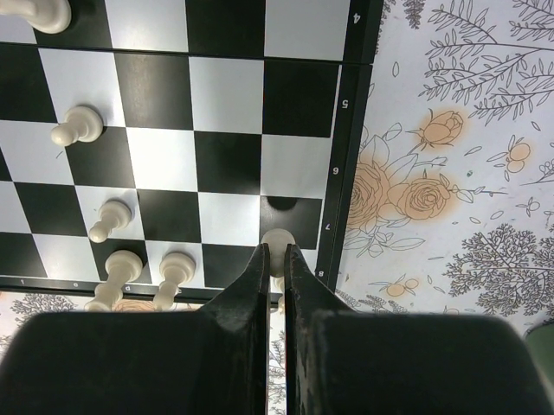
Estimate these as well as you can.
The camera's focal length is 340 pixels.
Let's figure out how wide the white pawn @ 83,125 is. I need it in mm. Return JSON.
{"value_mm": 21}
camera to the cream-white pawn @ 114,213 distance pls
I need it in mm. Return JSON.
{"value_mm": 171}
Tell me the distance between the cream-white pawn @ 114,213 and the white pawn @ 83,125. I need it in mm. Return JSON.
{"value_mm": 46}
